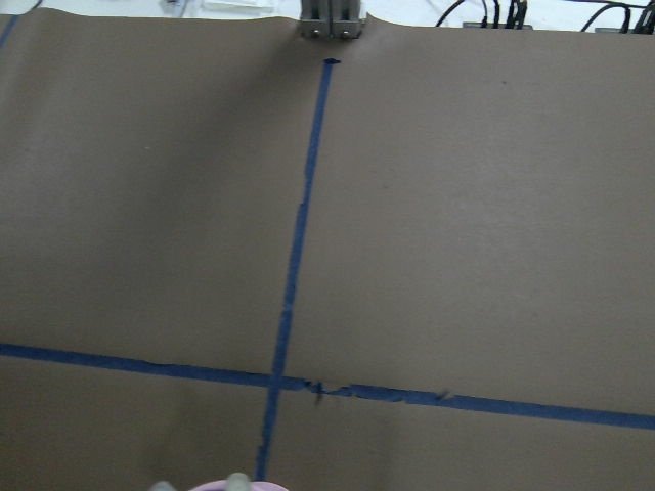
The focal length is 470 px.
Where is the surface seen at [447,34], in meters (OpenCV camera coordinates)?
(0.131, -0.232, 0.522)

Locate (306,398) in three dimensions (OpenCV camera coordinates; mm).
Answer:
(-17, 120, 368)

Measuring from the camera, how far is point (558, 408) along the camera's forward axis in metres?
0.354

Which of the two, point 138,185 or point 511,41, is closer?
point 138,185

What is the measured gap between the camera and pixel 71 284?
421 millimetres

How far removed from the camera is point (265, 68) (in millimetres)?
516

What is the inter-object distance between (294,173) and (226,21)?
229mm

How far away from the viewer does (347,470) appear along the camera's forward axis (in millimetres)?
345

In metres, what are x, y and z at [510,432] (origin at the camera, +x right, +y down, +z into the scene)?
(0.134, 0.139, 0.350)

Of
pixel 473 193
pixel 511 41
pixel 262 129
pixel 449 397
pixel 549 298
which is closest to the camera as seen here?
pixel 449 397

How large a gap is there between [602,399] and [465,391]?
10.2 cm

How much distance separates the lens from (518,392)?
0.361 m

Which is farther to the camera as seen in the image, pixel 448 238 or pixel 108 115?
pixel 108 115

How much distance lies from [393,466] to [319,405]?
0.069 meters

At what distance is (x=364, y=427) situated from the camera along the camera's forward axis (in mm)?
357

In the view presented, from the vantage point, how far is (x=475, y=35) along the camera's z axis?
51.9 centimetres

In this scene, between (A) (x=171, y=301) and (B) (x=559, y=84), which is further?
(B) (x=559, y=84)

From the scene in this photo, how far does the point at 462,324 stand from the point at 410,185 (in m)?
0.138

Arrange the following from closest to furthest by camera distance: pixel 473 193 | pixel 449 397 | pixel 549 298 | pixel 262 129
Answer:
pixel 449 397 < pixel 549 298 < pixel 473 193 < pixel 262 129

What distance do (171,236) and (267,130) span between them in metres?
0.144

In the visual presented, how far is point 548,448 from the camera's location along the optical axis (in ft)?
1.127

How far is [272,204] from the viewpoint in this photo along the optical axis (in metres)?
0.444

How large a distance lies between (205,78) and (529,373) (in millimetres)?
431
